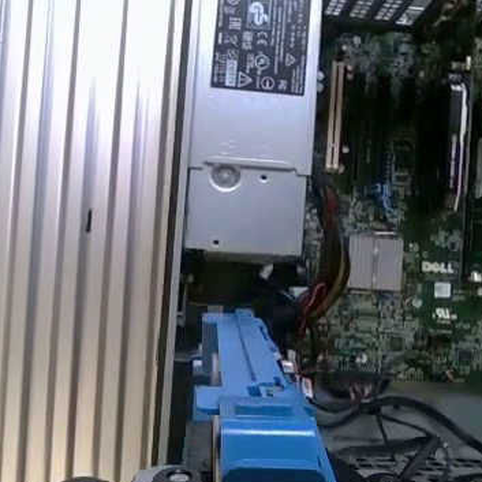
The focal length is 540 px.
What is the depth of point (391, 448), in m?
0.430
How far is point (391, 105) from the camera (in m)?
0.441
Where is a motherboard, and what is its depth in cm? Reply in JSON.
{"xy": [467, 217], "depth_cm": 44.0}
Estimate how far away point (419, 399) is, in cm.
44.6
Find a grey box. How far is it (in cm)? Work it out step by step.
Pixel: (249, 97)
Opposite edges: (192, 95), (315, 102)
Span in the image = sqrt((315 - 192)^2 + (102 - 95)^2) = 123 px
Real span ≈ 6.6 cm
Depth = focal length * real span / span in the image = 540 * 6.6 / 123 = 29.0 cm
